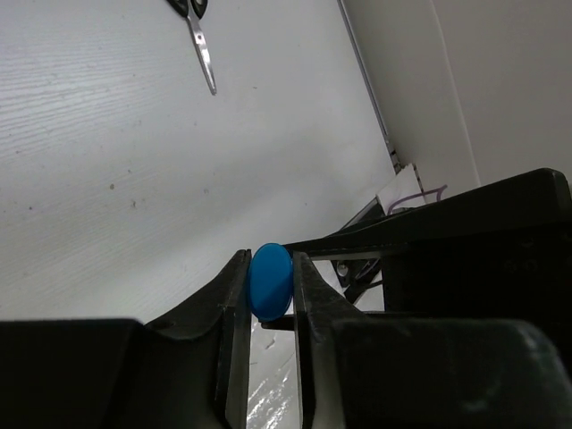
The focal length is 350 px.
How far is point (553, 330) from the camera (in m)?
0.12
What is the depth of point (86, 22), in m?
0.34
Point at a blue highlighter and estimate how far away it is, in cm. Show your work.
Pixel: (271, 272)
Opposite edges: (269, 243), (269, 320)
Apparent size = 320 - 243 = 77 px
Real size ~ 3.2 cm
Depth = focal length * real size / apparent size = 350 * 3.2 / 77 = 14.5 cm
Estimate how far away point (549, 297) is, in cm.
12.8
